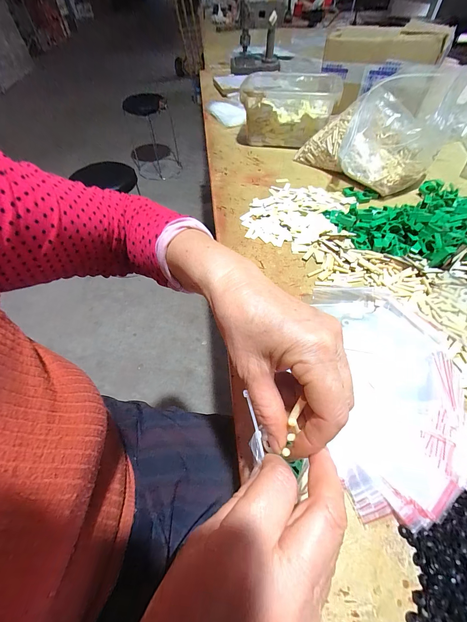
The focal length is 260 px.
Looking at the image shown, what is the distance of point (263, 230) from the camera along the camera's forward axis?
0.49 metres

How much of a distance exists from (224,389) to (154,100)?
1.63 metres

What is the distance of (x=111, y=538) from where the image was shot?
0.28 metres

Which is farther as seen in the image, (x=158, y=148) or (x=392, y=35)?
(x=158, y=148)

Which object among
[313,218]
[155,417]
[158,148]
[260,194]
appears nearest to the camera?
[155,417]

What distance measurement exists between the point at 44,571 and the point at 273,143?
83.3 cm

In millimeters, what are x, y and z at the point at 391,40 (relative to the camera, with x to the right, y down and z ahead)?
(423, -722, 702)

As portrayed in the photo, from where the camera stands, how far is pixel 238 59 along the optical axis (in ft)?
3.73

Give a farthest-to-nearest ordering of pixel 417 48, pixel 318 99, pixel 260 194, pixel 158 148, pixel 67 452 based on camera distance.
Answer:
pixel 158 148 > pixel 417 48 > pixel 318 99 > pixel 260 194 > pixel 67 452

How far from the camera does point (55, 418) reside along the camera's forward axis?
21.4 centimetres

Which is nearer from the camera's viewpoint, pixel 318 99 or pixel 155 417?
pixel 155 417

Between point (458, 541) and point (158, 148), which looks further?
point (158, 148)

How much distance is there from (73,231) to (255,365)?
0.688ft

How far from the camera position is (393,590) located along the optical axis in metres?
0.21

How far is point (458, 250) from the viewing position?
40.2cm

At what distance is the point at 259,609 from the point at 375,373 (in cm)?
25.8

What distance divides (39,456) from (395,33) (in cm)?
114.2

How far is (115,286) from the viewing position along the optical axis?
131.5cm

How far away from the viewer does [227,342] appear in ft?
0.60

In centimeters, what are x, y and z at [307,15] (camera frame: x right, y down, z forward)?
(45.8, -181.9, 161.9)

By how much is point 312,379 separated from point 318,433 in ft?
0.11

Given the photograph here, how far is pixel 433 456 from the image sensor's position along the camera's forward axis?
25.3 cm

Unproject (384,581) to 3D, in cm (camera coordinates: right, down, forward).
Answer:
(12.3, 22.1, 21.5)
